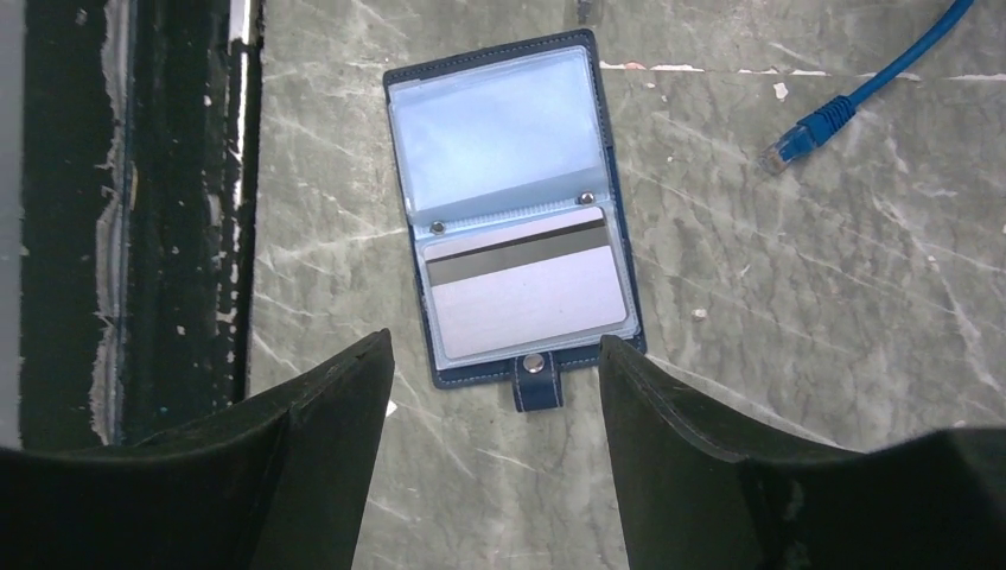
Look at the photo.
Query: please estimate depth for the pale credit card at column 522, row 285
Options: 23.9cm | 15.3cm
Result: 23.9cm
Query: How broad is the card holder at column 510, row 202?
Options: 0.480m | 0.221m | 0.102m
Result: 0.102m
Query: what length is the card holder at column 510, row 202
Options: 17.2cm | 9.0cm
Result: 17.2cm
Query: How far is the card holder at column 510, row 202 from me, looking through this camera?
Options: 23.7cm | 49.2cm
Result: 23.7cm
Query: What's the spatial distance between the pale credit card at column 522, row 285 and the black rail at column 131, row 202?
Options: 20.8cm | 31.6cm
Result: 20.8cm
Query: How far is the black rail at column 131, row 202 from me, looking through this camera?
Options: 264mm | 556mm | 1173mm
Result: 264mm
